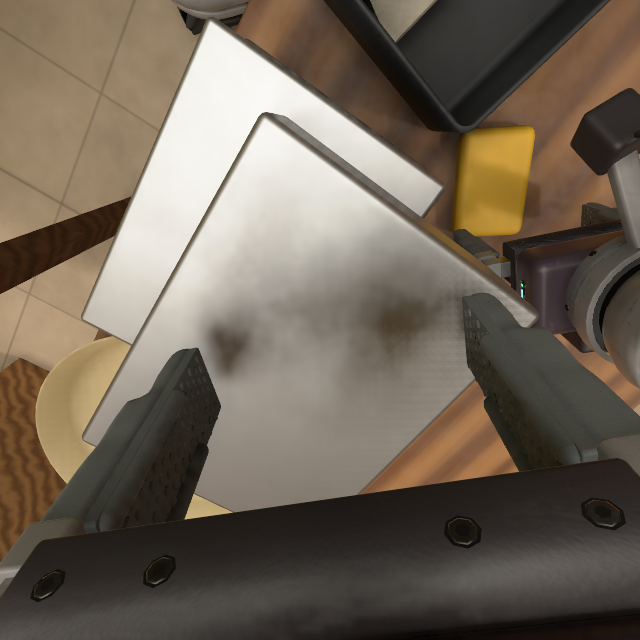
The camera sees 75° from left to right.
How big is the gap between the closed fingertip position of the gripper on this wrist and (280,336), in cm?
2.7

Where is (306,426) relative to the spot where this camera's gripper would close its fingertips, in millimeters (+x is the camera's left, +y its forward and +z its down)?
(11, 36, 35)

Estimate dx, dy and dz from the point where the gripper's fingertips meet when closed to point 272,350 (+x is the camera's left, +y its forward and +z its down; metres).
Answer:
(0.025, 0.019, 0.000)

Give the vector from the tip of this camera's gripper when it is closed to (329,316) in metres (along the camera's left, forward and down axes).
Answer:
(0.001, 0.012, -0.014)

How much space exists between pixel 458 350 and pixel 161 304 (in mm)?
121

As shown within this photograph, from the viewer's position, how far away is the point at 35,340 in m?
1.33

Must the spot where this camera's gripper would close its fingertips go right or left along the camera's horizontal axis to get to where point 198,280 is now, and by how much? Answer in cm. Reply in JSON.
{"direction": "left", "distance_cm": 5.2}

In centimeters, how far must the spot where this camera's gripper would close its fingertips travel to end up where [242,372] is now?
4.6

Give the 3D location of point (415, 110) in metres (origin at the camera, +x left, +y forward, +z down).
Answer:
(-0.077, 0.333, -0.169)

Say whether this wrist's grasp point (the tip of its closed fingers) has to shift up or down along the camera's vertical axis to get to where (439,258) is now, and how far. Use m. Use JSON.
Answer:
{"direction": "up", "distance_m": 0.036}

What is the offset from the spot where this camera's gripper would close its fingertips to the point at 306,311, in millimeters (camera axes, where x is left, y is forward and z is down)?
(10, 11, -16)

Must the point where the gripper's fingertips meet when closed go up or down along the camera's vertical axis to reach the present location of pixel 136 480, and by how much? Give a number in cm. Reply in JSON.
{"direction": "down", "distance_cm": 2.4}

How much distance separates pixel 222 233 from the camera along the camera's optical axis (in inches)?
5.97

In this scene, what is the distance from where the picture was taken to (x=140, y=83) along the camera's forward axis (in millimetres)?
1015

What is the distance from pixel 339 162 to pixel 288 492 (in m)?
0.15

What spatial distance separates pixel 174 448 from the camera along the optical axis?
0.12 m

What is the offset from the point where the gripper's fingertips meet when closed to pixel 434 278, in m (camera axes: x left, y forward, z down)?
(-0.039, 0.004, -0.029)

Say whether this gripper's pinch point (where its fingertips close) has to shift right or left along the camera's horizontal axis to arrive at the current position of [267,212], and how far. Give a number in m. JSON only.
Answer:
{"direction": "left", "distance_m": 0.024}

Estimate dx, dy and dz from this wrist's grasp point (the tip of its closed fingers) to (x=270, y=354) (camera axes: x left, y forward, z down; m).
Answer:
(0.025, 0.020, 0.001)

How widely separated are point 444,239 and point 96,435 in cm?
17.9
